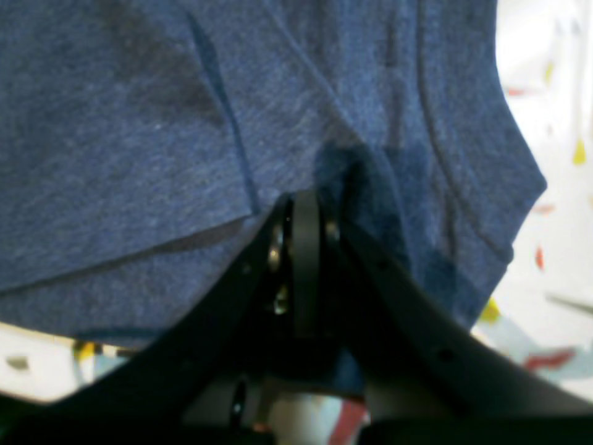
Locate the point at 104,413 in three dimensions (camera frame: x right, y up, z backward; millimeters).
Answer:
(-27, -27, -48)

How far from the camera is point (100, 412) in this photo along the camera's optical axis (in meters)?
0.048

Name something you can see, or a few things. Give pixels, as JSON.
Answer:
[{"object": "T-shirt", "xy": [70, 155]}]

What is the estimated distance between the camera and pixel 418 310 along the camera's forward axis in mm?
67

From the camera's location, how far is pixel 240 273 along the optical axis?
81 millimetres

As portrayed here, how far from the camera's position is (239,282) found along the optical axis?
0.255 ft

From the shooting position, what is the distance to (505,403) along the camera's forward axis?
0.157ft

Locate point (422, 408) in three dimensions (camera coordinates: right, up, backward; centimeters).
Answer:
(2.2, -3.2, -5.7)

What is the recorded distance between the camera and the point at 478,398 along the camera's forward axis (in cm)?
4.9

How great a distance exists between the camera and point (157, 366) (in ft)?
0.185

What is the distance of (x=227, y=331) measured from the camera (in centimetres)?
6.4
